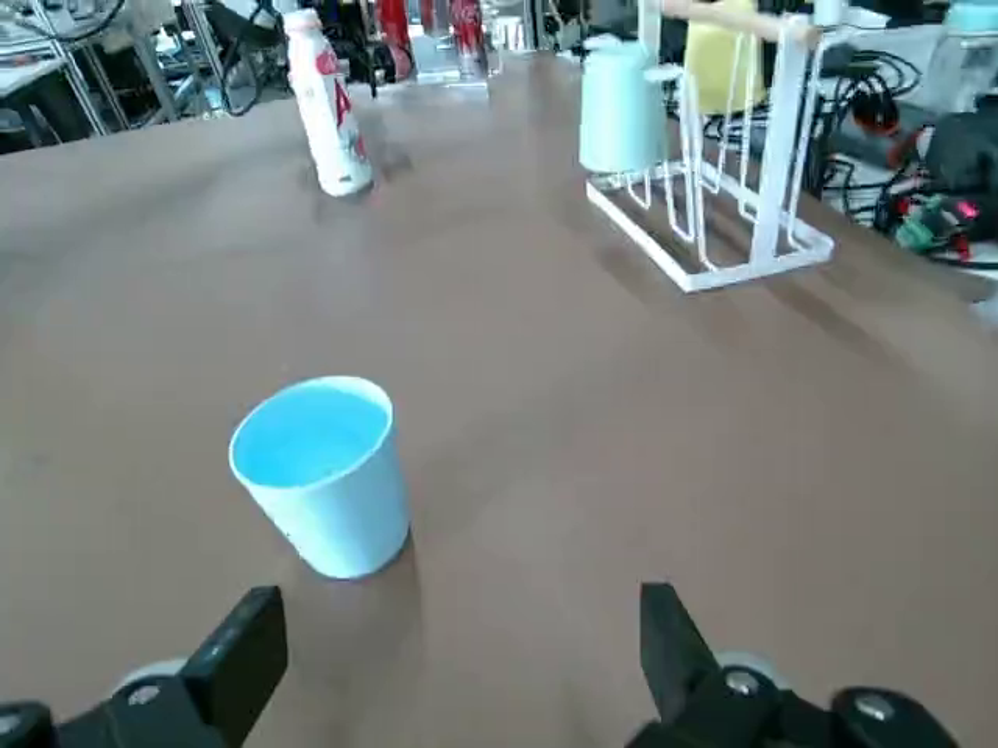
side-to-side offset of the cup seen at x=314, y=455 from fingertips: 94 mm to the left
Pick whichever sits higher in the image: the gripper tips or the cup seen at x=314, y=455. the cup seen at x=314, y=455
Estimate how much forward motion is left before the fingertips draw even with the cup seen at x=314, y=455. 172 mm
